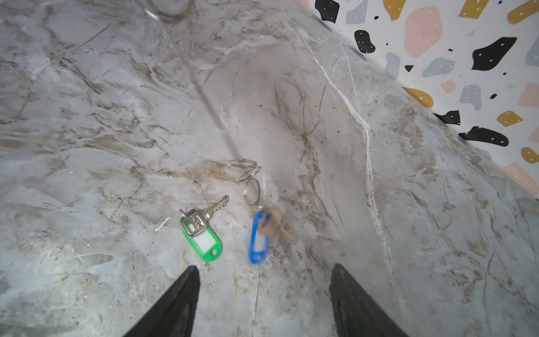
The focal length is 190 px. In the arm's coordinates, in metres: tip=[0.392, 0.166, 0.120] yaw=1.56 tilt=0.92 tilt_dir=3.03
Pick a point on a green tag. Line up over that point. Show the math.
Green tag: pixel (206, 245)
Where the gripper would land: (248, 269)
Offset right in the image ≈ -0.042 m
Offset up in the image ≈ 0.022 m
Image right, in the arm's axes = (cos(yaw), sin(yaw)) = (cos(1.56), sin(1.56)) = (0.011, 1.000)
Image up, in the arm's axes = (-sin(yaw), cos(yaw)) = (-1.000, 0.011)
Move = offset right × image right + offset up × image up = -0.042 × (0.011, 1.000) + 0.022 × (-1.000, 0.011) = (-0.022, -0.042) m
Target = tip + move = (0.392, 0.166) + (-0.022, -0.042) = (0.370, 0.124) m
Length of the move = √((-0.022)² + (-0.042)²) = 0.047 m
Lined up already (within 0.02 m)? 0.047 ≥ 0.02, so no
